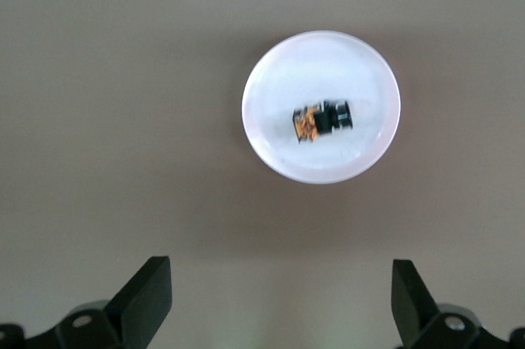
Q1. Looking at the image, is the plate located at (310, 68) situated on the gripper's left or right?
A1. right

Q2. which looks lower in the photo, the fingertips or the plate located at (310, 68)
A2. the fingertips

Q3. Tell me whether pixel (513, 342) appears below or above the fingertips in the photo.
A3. below

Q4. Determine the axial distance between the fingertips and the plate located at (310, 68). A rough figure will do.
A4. 29 cm

